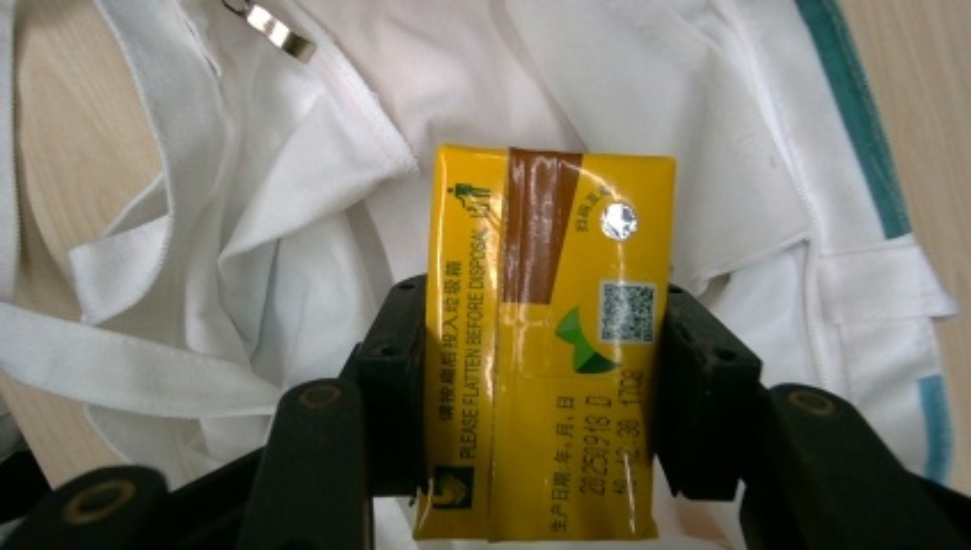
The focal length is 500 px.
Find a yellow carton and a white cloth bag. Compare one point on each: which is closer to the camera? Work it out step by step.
Yellow carton: at (550, 225), depth: about 7.0 cm
White cloth bag: at (243, 264), depth: about 18.9 cm
Depths: 7.0 < 18.9
Closer: yellow carton
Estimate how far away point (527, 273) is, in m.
0.070
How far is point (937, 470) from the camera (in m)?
0.155
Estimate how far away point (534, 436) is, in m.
0.072
